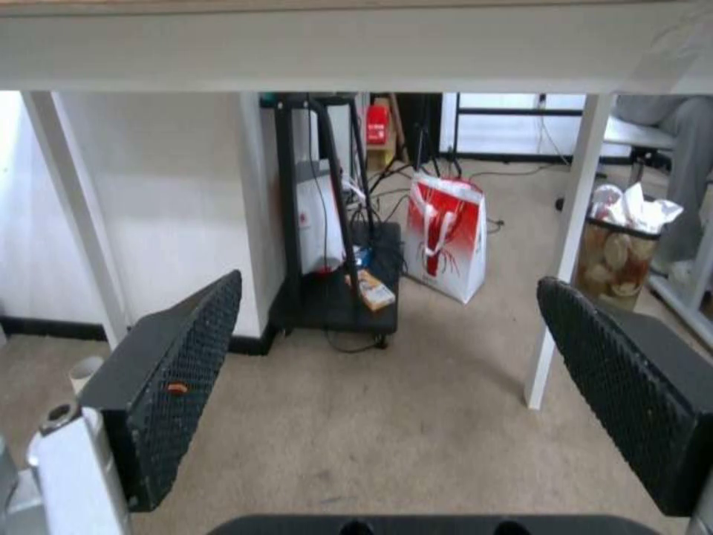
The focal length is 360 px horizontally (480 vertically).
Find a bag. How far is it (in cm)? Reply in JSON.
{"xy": [446, 229], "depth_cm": 135.4}
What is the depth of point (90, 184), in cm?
100.8
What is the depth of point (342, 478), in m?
0.838
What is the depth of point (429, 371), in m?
1.093
